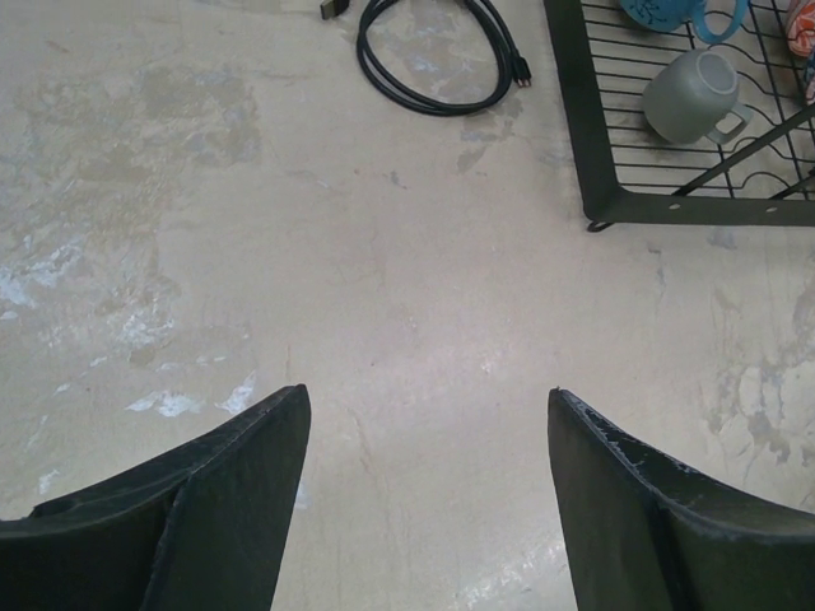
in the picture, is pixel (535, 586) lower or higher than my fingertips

Pixel (535, 586) is lower in the picture.

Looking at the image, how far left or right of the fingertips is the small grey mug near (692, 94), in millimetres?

198 millimetres to the right to line up with the small grey mug near (692, 94).

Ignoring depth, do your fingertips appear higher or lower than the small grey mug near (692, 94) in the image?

In the image, the fingertips appear lower than the small grey mug near (692, 94).

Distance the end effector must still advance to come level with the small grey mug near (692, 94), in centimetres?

Still 34.0 centimetres.

